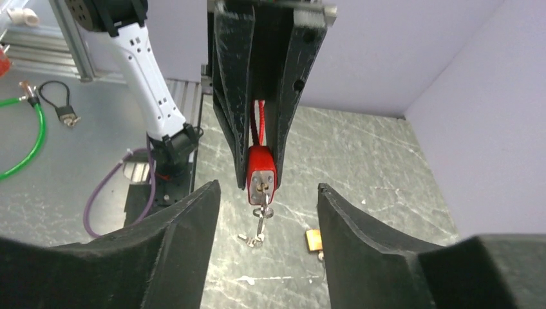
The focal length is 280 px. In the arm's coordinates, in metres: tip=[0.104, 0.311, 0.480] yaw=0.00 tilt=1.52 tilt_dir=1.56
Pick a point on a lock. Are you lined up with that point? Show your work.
Lock: at (262, 170)
Spot straight below the gripper: below the image
Gap right in the image ≈ 0.001 m
Gap up in the image ≈ 0.029 m
Image right, in the arm's axes = (cos(yaw), sin(yaw)) = (cos(0.00), sin(0.00)) = (1.000, 0.000)
Image up, in the arm's axes = (-sin(yaw), cos(yaw)) = (0.000, 1.000)
Move = gap right × image right + gap up × image up = 0.001 × (1.000, 0.000) + 0.029 × (0.000, 1.000) = (0.001, 0.029) m
Target = tip + move = (0.104, 0.311) + (0.001, 0.029) = (0.105, 0.340) m
Distance to move = √(0.001² + 0.029²) = 0.029 m
Lined up (within 0.02 m)? 0.029 ≥ 0.02, so no
